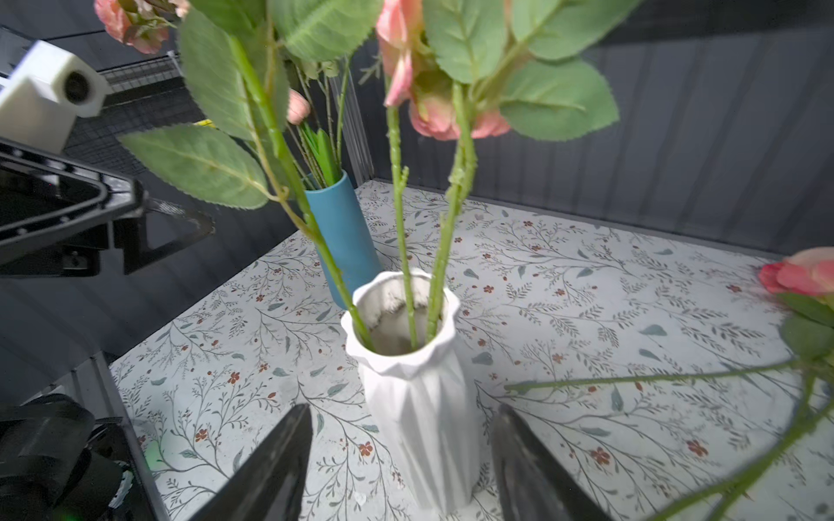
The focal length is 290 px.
A crop window starts centred on the image; to move it farther from the serrated leaf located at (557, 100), should it slide right or left?

Left.

From the camera's perspective, is 'to the left of the pink rose located at (299, 107)' a wrong description of where the serrated leaf is?

Yes.

Were the pink rose located at (299, 107) dragged directly away from the gripper, would it drift left or right in this view?

Left.

To make 'the pink rose located at (299, 107) is ___ the camera than the serrated leaf' true, which would you put in the blank, closer to or farther from?

Farther from.

